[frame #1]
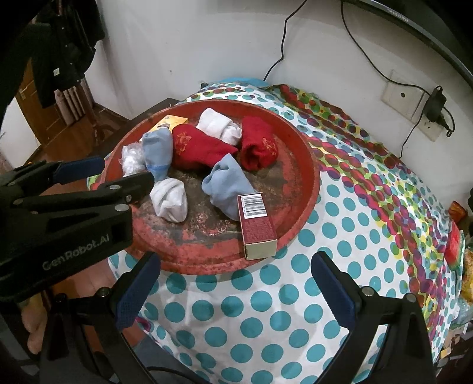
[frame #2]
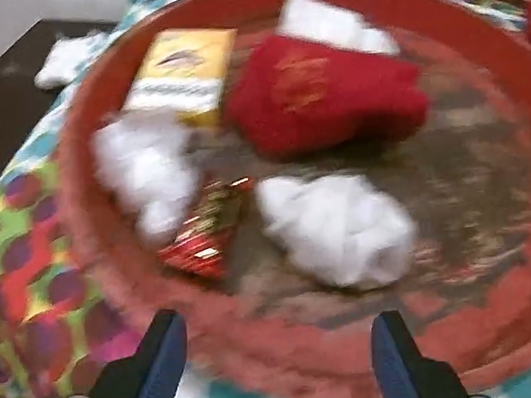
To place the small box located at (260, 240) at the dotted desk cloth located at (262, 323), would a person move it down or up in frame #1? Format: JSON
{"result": "down"}
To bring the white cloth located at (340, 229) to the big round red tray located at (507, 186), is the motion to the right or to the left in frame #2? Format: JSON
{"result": "right"}
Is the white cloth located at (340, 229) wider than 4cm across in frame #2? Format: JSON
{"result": true}
